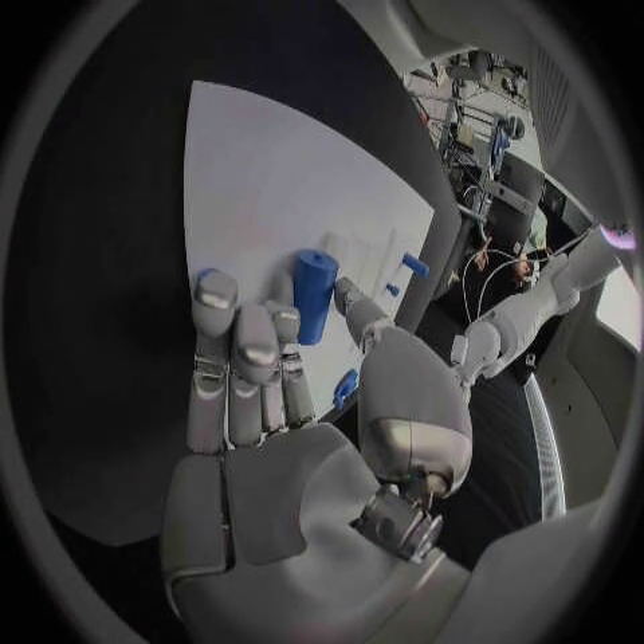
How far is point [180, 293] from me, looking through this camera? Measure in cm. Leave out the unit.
9.3
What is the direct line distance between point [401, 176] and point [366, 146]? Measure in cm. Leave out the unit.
7.9
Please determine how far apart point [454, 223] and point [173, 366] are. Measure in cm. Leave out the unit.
70.9
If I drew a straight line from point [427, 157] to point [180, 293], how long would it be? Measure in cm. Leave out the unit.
31.8
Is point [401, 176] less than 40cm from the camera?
yes
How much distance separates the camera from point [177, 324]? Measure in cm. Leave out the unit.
10.0
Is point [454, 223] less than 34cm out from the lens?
no
